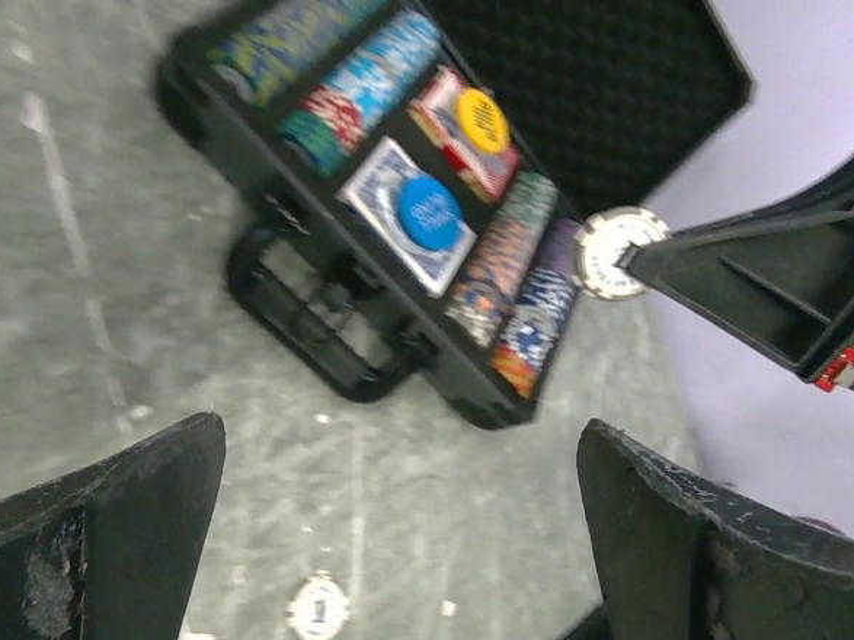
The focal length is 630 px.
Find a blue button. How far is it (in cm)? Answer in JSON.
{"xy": [427, 202], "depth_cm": 40.2}
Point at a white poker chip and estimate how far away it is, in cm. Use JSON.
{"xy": [623, 229], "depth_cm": 26.2}
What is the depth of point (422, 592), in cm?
42.1
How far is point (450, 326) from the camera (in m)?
0.420
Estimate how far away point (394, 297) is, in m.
0.400
